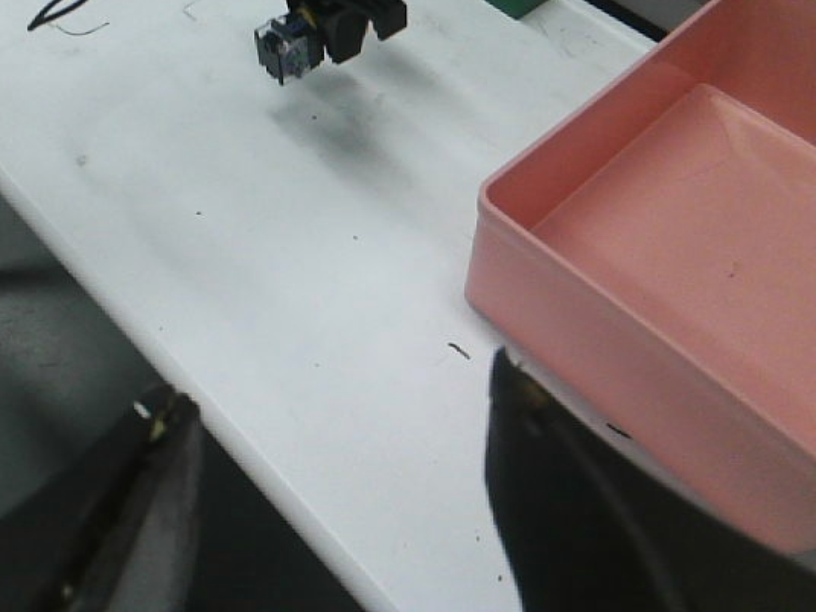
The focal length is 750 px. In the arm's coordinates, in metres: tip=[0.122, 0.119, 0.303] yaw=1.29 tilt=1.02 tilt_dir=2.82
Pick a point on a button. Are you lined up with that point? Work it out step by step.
Button: pixel (285, 44)
Where the gripper would land if lowered straight down: below the image
Error right in the image ≈ -0.017 m
Error up in the image ≈ 0.352 m
Image right, in the arm's axes = (cos(yaw), sin(yaw)) = (cos(1.29), sin(1.29)) = (0.277, 0.961)
Image up, in the arm's axes = (-sin(yaw), cos(yaw)) = (-0.961, 0.277)
Move = error right × image right + error up × image up = -0.017 × (0.277, 0.961) + 0.352 × (-0.961, 0.277) = (-0.343, 0.081) m
Goal = tip + move = (0.122, 0.119) + (-0.343, 0.081) = (-0.221, 0.200) m
Distance to move = √((-0.343)² + 0.081²) = 0.352 m
Lined up (within 0.02 m)? 0.352 ≥ 0.02, so no
